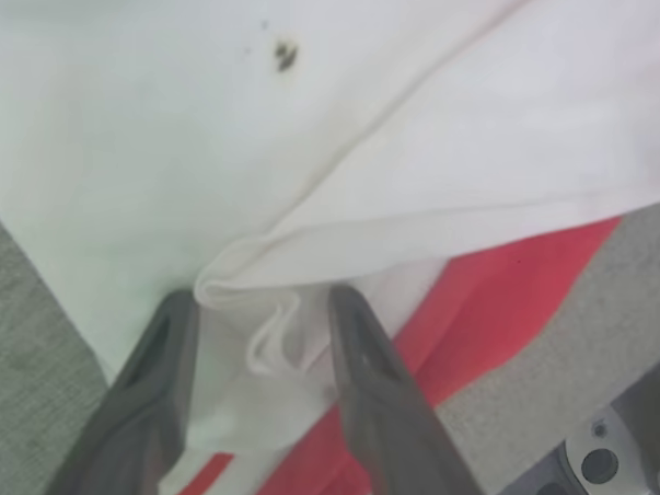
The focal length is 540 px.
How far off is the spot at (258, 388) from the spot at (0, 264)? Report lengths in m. The spot at (0, 264) and the spot at (258, 388) sit about 0.059 m from each other.
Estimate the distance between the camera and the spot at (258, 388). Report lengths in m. In camera coordinates, the spot at (258, 388) has a depth of 0.117 m.
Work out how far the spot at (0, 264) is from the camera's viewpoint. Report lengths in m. The distance between the camera and the spot at (0, 264) comes out to 0.100 m.
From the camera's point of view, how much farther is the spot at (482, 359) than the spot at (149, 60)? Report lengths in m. Seen from the camera, the spot at (482, 359) lies further off than the spot at (149, 60) by about 0.036 m.
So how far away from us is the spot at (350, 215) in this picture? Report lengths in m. The z-distance from the camera to the spot at (350, 215) is 0.115 m.
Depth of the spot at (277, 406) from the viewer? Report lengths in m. From the look of it, the spot at (277, 406) is 0.120 m from the camera.
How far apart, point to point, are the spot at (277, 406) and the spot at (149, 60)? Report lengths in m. distance from the spot at (277, 406) to the spot at (149, 60) is roughly 0.078 m
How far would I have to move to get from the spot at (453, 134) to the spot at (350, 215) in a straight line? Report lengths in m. The Euclidean distance from the spot at (453, 134) to the spot at (350, 215) measures 0.027 m.
